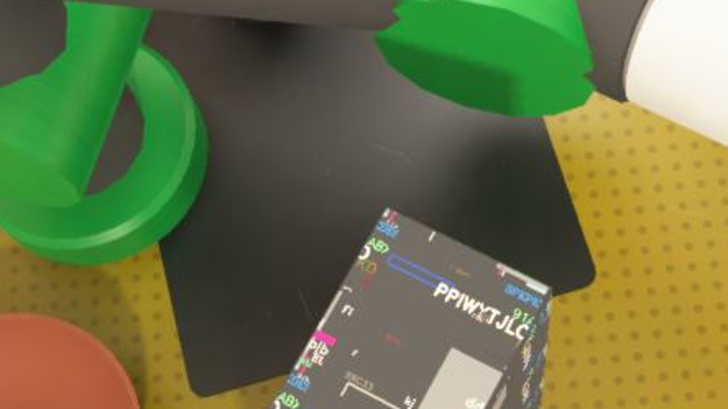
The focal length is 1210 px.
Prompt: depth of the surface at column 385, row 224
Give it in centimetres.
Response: The surface at column 385, row 224 sits about 40.6 centimeters away.

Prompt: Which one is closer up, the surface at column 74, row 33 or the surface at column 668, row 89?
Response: That would be the surface at column 668, row 89.

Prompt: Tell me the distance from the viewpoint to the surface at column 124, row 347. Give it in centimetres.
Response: 63.3 centimeters from the camera.

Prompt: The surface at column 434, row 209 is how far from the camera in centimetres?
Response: Close to 63.9 centimeters.

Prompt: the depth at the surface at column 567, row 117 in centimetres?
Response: The camera is 65.1 centimeters from the surface at column 567, row 117.

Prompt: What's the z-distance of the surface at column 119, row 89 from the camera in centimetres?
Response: Somewhere near 57.2 centimeters.

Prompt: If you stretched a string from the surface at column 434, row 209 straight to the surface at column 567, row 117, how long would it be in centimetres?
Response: Roughly 8.8 centimeters.

